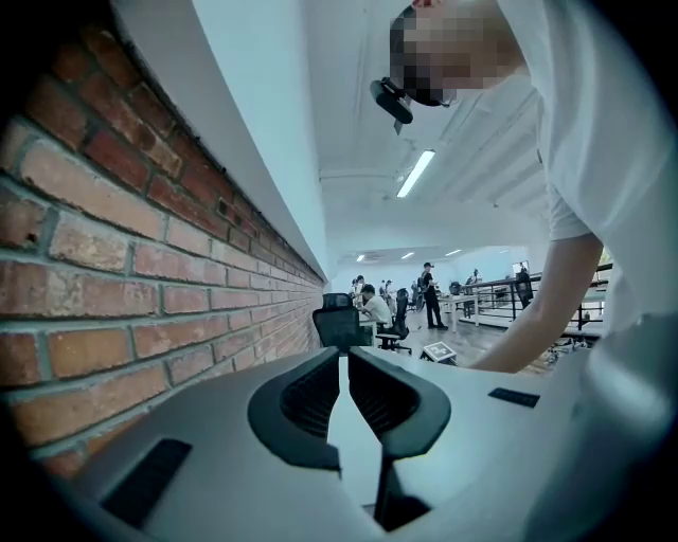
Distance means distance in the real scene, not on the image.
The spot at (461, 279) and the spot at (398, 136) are 422 centimetres apart.
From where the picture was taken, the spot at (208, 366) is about 24 centimetres away.
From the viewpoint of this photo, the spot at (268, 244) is 64 centimetres away.
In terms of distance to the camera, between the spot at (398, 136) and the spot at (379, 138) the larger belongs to the spot at (379, 138).
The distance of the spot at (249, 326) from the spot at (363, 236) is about 319 centimetres.
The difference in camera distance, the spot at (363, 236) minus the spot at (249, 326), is 296 centimetres.
